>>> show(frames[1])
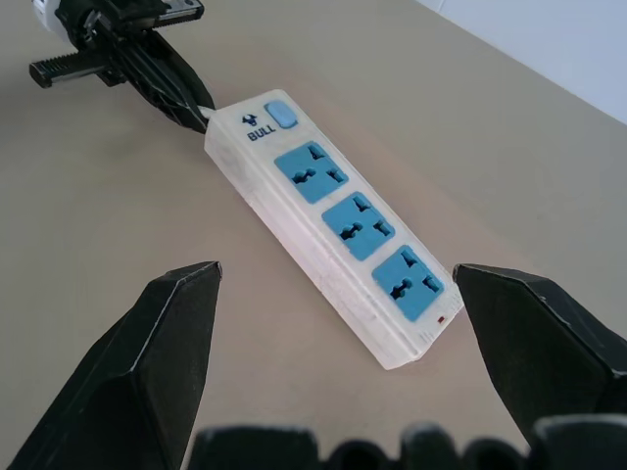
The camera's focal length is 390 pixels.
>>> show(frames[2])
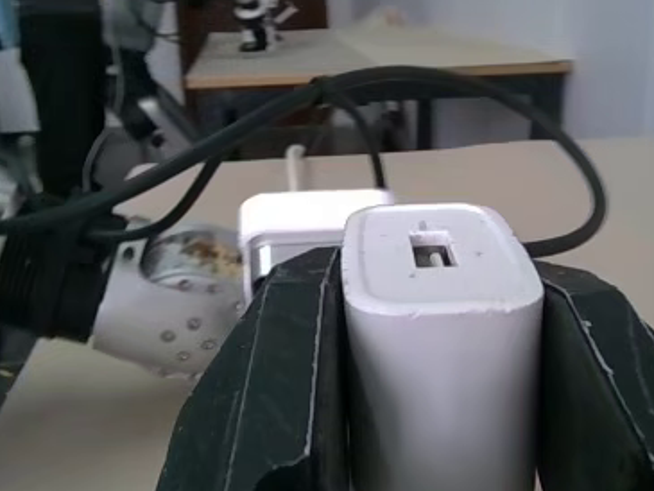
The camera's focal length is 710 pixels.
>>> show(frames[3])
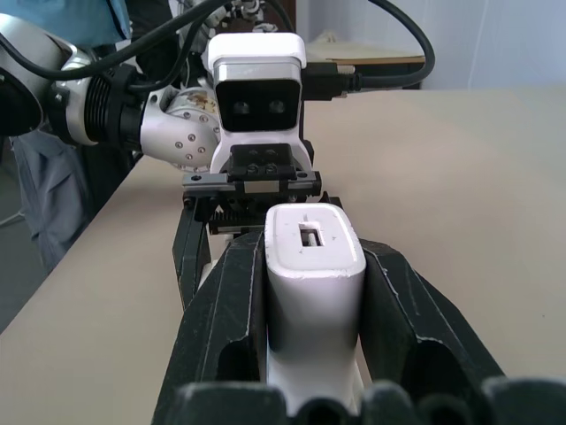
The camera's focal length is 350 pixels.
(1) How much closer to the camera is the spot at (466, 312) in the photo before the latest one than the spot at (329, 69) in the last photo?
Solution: 11.1 centimetres
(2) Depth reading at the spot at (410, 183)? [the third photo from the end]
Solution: 33.8 centimetres
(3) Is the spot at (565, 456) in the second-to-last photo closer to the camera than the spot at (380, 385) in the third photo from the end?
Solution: Yes
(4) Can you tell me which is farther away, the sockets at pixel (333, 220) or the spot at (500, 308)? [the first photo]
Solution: The sockets at pixel (333, 220)
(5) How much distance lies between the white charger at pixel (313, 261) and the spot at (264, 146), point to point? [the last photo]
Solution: 12.5 centimetres
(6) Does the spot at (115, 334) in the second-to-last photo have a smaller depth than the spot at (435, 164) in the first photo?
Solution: Yes
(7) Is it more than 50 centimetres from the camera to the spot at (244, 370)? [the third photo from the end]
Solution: No
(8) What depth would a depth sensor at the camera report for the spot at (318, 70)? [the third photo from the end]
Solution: 40.9 centimetres
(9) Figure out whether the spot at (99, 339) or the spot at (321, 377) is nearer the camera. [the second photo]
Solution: The spot at (321, 377)
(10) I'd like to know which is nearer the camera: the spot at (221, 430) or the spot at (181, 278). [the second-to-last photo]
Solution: The spot at (221, 430)
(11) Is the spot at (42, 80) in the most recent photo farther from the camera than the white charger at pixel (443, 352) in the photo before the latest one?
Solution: Yes
